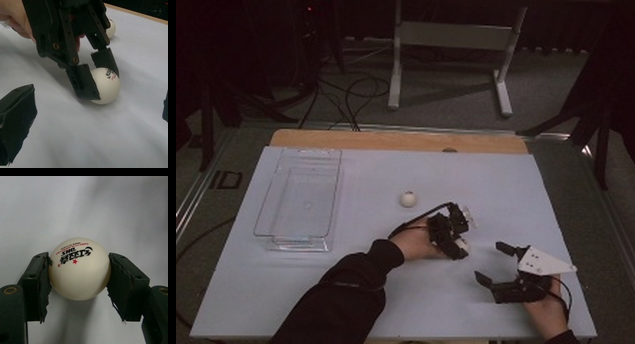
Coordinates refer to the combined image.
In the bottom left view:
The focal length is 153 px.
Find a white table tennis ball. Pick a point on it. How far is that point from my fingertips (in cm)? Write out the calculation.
Where the fingertips would meet: at (77, 270), depth ≈ 11.4 cm
White table tennis ball: at (79, 268), depth ≈ 7.1 cm
Forward = object depth − fingertip depth = 7.1 − 11.4 = -4.3 cm
Right of the fingertips ≈ -0.3 cm
Down from the fingertips ≈ -0.3 cm
Total distance = √(forward² + right² + down²) = √((-4.3)² + (-0.3)² + (-0.3)²) = 4.3 cm
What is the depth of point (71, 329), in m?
0.114
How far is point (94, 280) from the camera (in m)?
0.074
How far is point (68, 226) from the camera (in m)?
0.132
